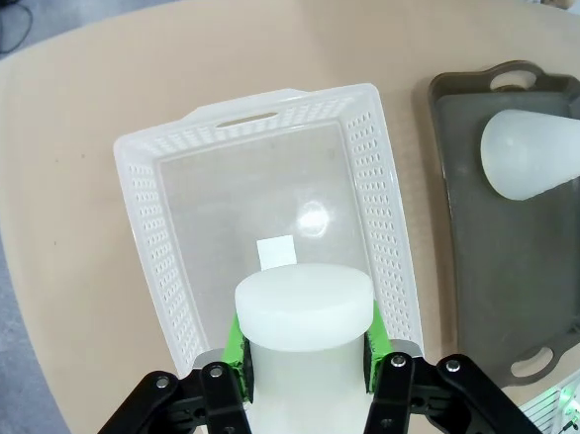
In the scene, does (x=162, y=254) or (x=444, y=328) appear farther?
(x=444, y=328)

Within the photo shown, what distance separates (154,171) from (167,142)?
4.8cm

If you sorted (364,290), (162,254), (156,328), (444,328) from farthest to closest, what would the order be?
(444,328) → (156,328) → (162,254) → (364,290)

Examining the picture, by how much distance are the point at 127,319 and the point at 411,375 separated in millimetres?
316

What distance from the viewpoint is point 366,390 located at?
0.119m

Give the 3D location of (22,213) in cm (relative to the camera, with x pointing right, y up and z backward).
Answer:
(-28.4, 0.6, -30.6)

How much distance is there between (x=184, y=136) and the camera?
0.275 meters

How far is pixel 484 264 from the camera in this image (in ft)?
1.236

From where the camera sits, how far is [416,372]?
0.323 ft

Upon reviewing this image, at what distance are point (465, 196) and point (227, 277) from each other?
0.884 ft

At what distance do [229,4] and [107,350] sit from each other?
384mm

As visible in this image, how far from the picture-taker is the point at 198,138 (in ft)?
0.966

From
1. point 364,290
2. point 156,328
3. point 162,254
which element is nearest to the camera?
point 364,290

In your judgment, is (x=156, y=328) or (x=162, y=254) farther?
(x=156, y=328)

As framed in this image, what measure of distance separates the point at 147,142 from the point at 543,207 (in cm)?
46.1

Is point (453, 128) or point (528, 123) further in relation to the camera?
point (453, 128)

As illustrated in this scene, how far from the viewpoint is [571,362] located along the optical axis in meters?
0.424

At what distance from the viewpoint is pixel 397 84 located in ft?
1.154

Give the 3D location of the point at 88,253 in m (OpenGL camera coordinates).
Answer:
(-0.202, -0.036, -0.320)

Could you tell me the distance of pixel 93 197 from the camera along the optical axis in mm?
318

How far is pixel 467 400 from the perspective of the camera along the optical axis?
3.19 inches

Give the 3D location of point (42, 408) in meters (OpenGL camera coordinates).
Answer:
(-1.055, -0.804, -1.099)

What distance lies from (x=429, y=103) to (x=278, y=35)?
0.167 m
